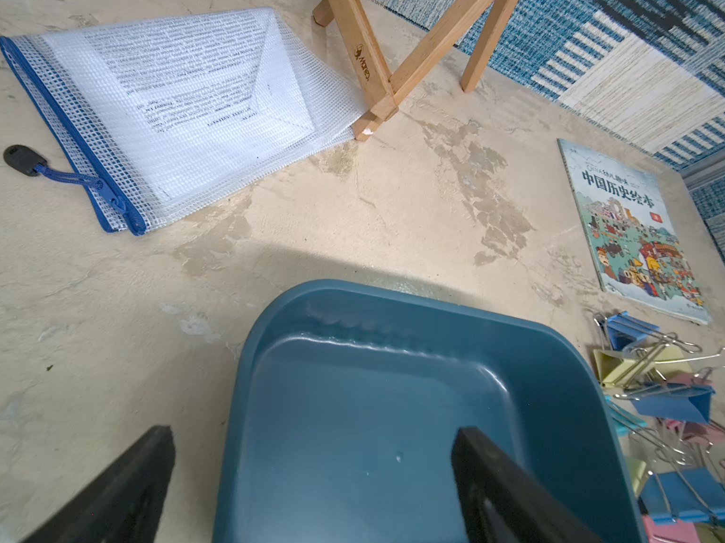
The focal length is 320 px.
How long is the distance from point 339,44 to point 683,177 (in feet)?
2.299

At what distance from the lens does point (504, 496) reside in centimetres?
8.0

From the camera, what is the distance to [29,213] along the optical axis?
16.0 cm

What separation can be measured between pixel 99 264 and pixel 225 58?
20.1 cm

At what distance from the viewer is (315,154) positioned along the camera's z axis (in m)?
0.282

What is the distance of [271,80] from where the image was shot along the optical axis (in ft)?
0.923

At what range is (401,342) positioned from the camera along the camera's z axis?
241mm

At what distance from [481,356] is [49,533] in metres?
0.257

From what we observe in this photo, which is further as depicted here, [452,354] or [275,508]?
[452,354]

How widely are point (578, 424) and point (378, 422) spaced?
139mm

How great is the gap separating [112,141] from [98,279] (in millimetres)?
87

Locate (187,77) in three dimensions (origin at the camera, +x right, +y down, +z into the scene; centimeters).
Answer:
(-14.3, -14.9, 23.7)

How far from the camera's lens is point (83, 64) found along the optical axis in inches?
7.58

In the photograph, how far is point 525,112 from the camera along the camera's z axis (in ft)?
1.664

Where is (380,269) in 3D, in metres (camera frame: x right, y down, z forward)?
(0.013, -0.002, 0.271)

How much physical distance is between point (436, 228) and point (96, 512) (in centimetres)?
30.4

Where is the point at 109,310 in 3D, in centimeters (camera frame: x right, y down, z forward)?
(-14.7, 2.1, 16.5)

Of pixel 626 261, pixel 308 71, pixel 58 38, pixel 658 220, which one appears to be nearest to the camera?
pixel 58 38

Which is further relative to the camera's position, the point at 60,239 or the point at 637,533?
the point at 637,533

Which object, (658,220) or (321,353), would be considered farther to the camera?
(658,220)

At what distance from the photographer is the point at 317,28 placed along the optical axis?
35.3 centimetres

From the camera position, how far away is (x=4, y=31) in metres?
0.187

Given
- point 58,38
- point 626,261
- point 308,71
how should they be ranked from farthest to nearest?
point 626,261 → point 308,71 → point 58,38
